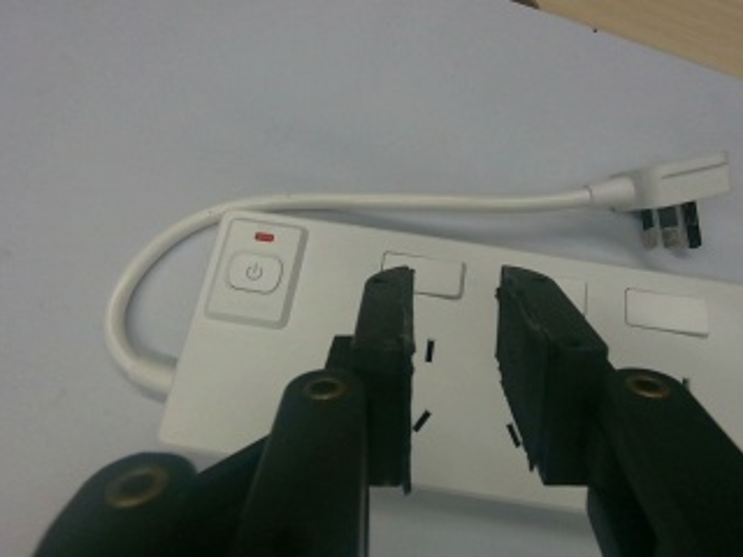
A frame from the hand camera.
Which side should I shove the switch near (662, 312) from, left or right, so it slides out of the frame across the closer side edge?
left
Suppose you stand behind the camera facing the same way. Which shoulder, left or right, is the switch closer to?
right
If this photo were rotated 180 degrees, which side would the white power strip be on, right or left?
left
